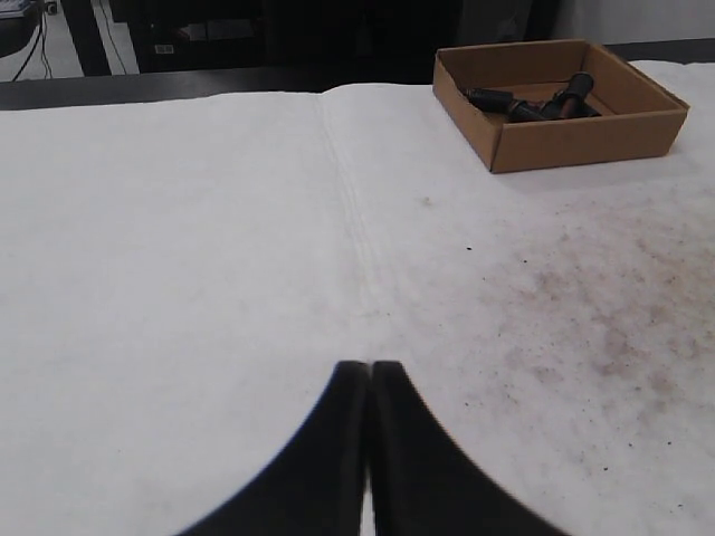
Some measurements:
- Along the viewing direction, how far away is the spot at pixel (483,506)? Tell me briefly.
- 7 cm.
- How far from the camera would you say the spot at pixel (639,31) is? Tell me briefly.
- 122 cm from the camera.
- Taking depth into account, what's the distance between the spot at pixel (22,156) and the spot at pixel (639,31)? Tell me briefly.
- Just about 124 cm.
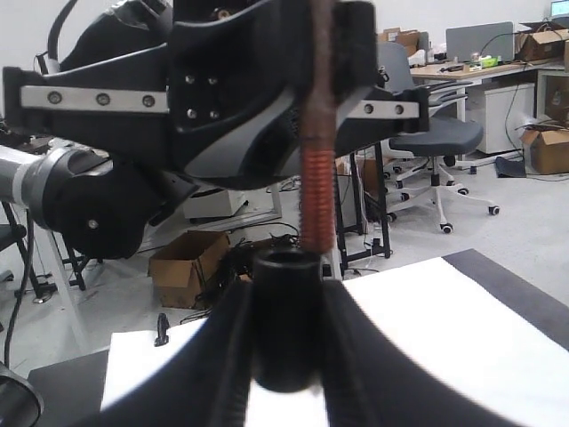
- Along the viewing direction, how far away is the spot at pixel (132,310)? Tell me briefly.
- 225 cm.
- How far from the camera would you say the spot at pixel (439,302) is? Tell me briefly.
- 72 cm from the camera.
- Taking depth into account, what's the distance between the spot at pixel (55,346) and the spot at pixel (132,310)? Tell me briefly.
- Just about 37 cm.
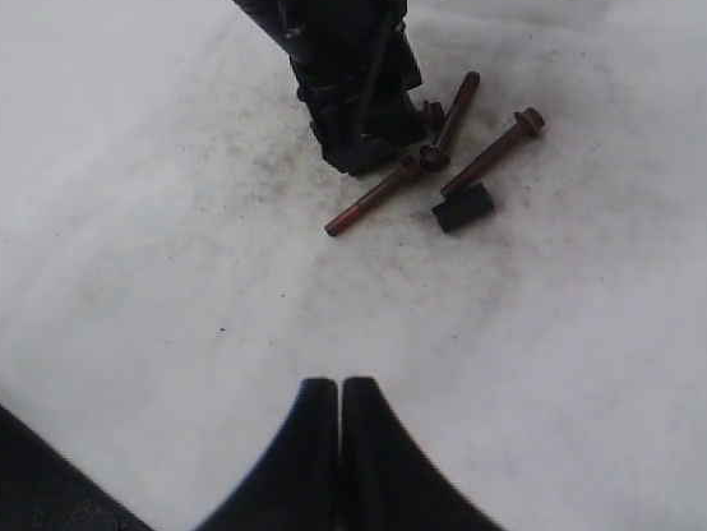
- Along the viewing direction, how far away is the spot at pixel (694,27)? Tell me briefly.
- 38 cm.
- How far from the camera would you say the spot at pixel (272,319) is? Tell me briefly.
- 41 cm from the camera.
- Taking depth into account, what's the distance between the spot at pixel (272,319) and the spot at pixel (45,207)? Tell me briefly.
- Just about 26 cm.
